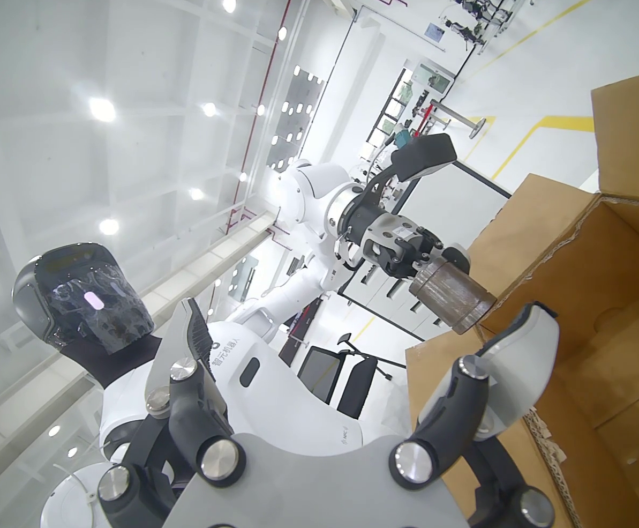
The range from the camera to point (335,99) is 17.3ft.
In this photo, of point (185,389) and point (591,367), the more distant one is point (591,367).
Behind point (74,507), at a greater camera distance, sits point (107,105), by 9.0ft.
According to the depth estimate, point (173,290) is 14.6ft from the camera.
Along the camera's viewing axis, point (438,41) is 14.7ft out.
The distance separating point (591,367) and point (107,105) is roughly 14.4ft.
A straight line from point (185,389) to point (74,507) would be 1.2ft long.
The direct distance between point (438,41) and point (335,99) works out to 6.7ft.
